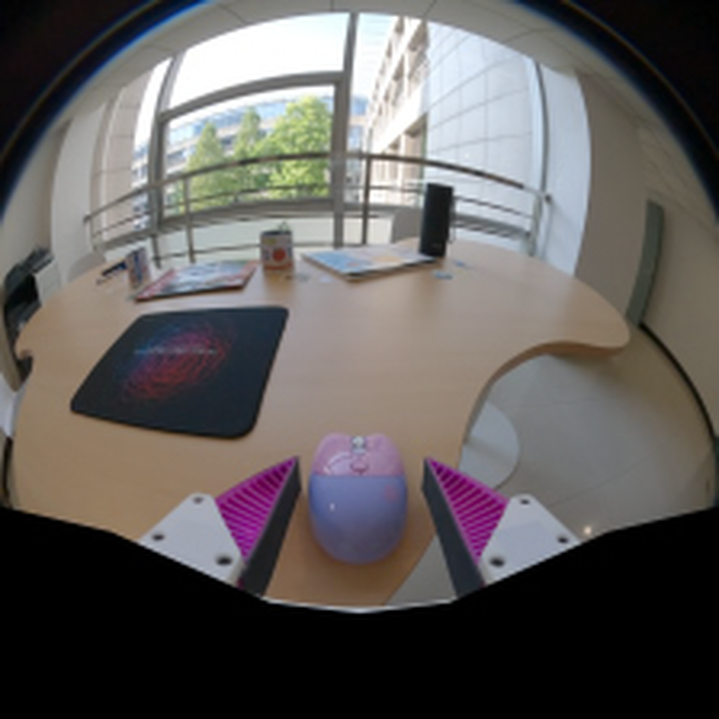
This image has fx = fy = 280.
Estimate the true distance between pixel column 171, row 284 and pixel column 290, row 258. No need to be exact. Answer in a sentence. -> The actual distance between pixel column 171, row 284 and pixel column 290, row 258 is close to 29 cm.
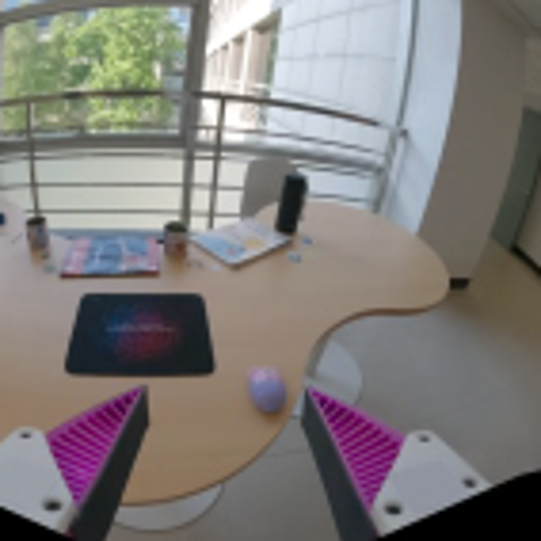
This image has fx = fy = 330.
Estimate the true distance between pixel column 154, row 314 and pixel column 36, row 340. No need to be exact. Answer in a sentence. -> The actual distance between pixel column 154, row 314 and pixel column 36, row 340 is close to 28 cm.
